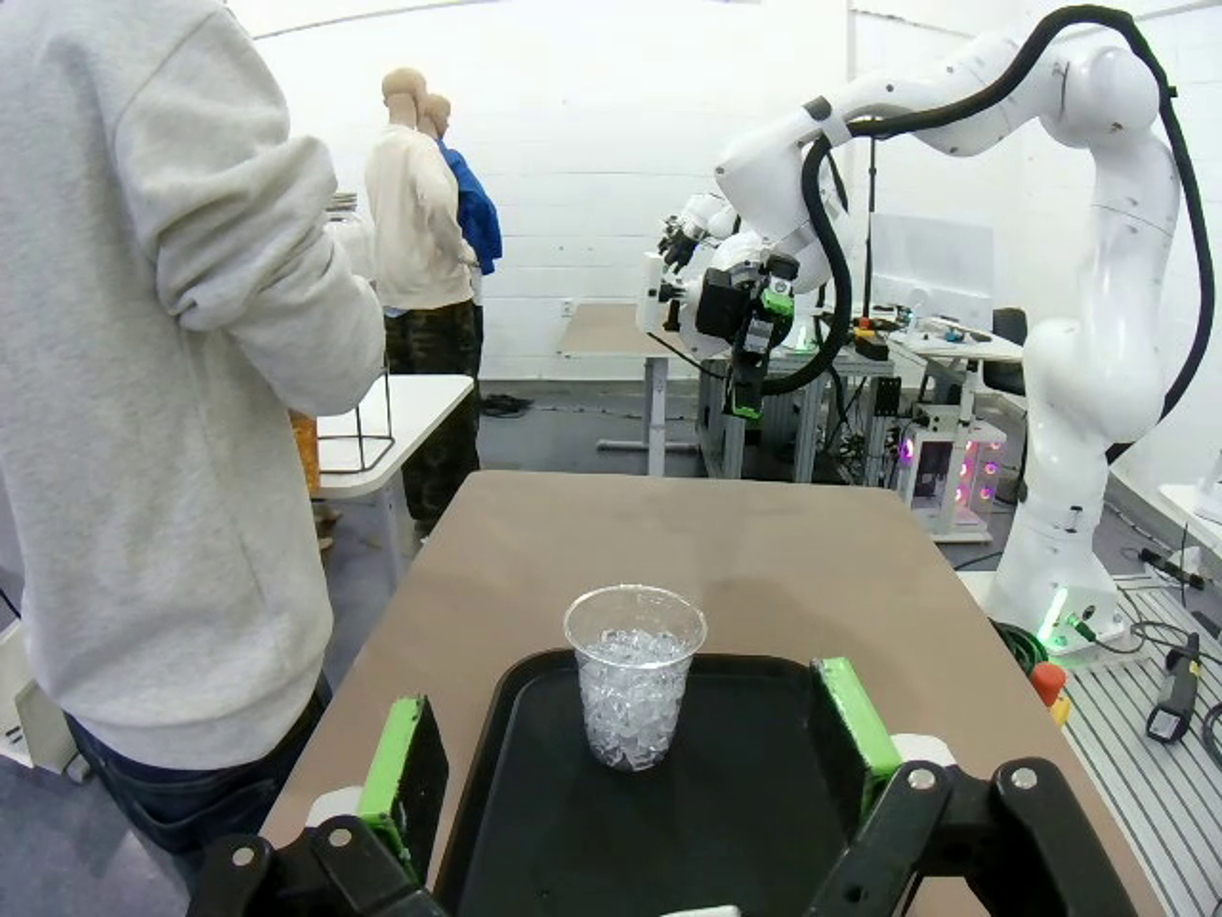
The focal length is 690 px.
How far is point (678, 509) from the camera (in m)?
0.837
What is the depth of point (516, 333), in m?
3.995
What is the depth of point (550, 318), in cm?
396.1
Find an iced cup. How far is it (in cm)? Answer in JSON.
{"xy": [632, 673], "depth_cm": 39.8}
